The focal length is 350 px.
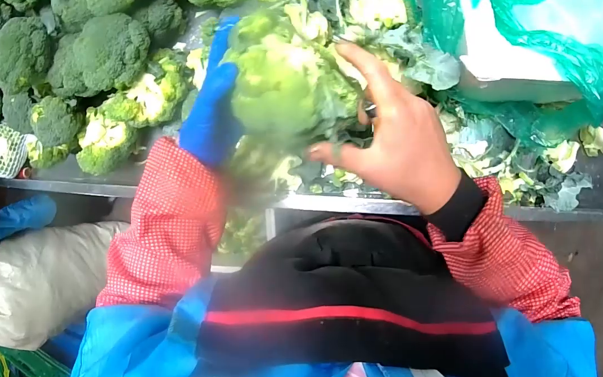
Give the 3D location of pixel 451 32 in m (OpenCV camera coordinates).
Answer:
(0.149, -0.151, 0.290)

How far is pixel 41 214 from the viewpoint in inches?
38.51

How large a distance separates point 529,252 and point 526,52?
17.2 cm

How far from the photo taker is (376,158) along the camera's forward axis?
271 millimetres

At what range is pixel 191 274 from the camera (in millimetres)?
357

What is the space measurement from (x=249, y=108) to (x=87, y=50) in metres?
0.286

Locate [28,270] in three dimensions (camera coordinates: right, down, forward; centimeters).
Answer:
(-92.2, 28.3, 88.5)

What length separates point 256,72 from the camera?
0.920ft

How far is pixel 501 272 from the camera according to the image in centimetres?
25.5

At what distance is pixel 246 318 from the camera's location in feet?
0.770

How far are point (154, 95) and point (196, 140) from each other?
21.0cm

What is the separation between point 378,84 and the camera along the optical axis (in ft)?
0.834

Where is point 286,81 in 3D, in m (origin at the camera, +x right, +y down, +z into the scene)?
(-0.011, -0.088, 0.275)

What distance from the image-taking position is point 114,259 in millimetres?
336

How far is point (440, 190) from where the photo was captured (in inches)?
10.79
